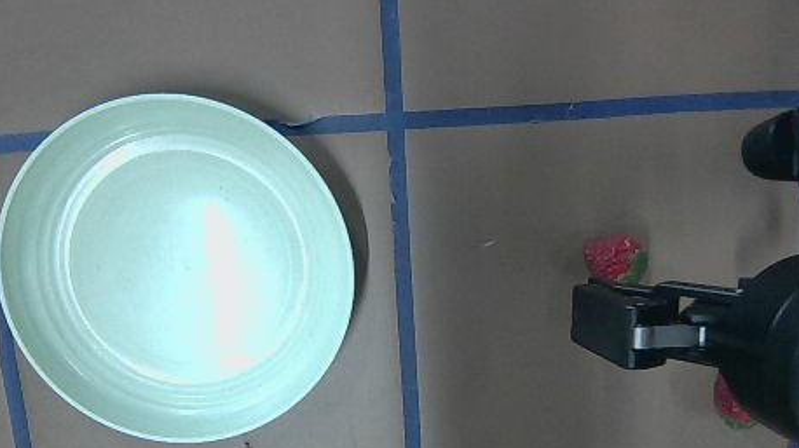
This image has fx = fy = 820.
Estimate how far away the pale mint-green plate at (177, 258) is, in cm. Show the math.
Real size ≈ 19.9 cm
Opposite edges: (46, 140), (302, 396)
Size in the image = √((302 - 46)² + (396 - 140)²) = 362 px
Distance from the camera = focal length · real size / size in the image = 820 · 19.9 / 362 = 45.1 cm
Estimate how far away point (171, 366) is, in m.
0.483
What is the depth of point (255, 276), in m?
0.472
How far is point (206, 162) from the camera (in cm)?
45.6
